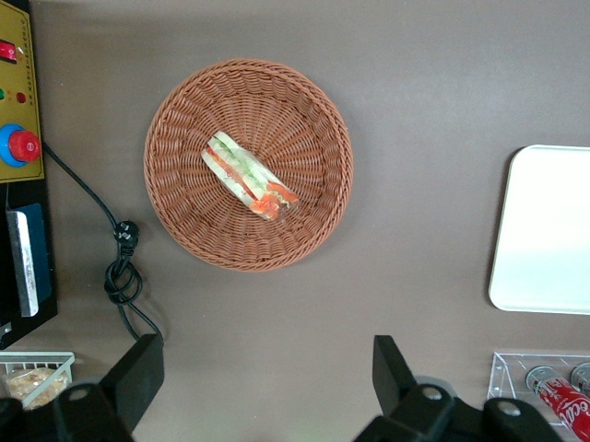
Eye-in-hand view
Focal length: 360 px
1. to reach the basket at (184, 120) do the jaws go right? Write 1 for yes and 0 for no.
0
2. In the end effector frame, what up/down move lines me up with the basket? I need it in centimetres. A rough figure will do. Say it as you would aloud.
fourteen centimetres up
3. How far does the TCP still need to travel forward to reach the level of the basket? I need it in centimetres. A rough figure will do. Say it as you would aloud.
thirty-eight centimetres
